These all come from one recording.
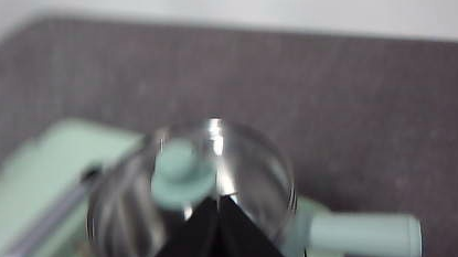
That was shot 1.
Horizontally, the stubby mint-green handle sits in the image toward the right.
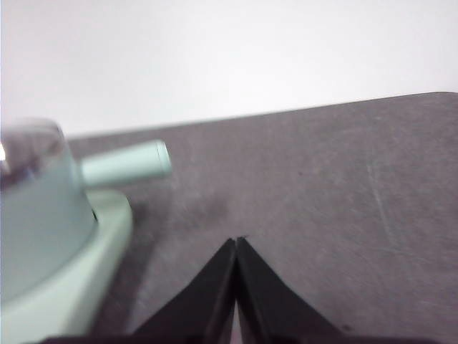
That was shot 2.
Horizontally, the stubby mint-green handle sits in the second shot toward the left.
